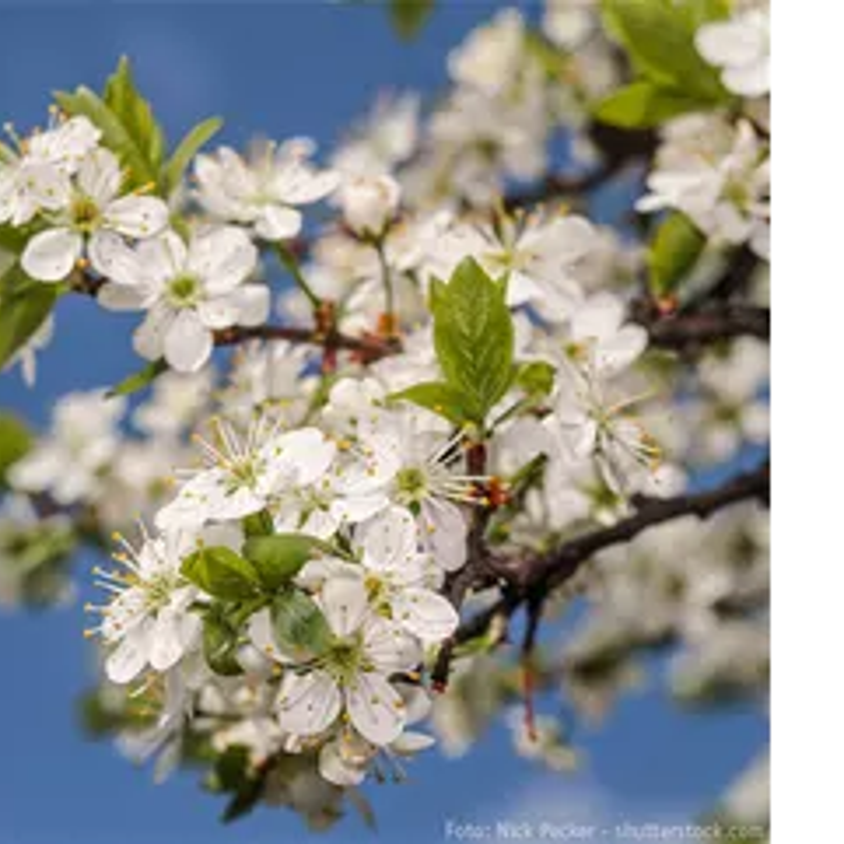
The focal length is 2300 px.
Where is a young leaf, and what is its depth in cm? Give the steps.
Location: (474, 337)
Edge pixels: (467, 260), (485, 422)
Size in pixels = √((485 - 467)² + (422 - 260)²) = 163 px
True size ≈ 3.6 cm
Distance = focal length × true size / size in pixels = 2300 × 3.6 / 163 = 50.8 cm
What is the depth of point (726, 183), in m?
0.59
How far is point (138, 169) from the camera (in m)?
0.54
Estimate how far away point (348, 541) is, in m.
0.48
